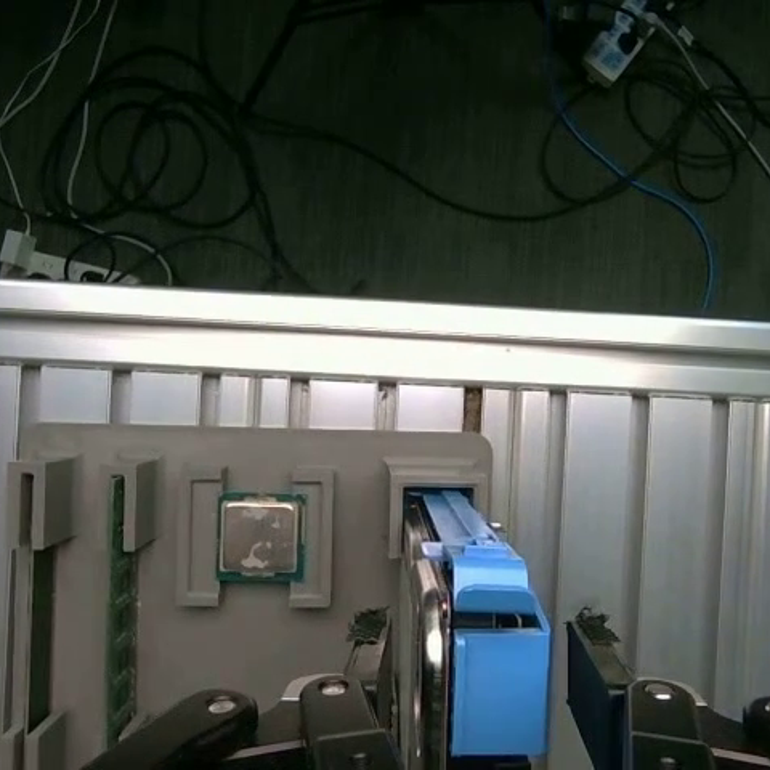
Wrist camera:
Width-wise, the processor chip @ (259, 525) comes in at 3.4 centimetres.
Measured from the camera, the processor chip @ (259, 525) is 26.6 centimetres away.
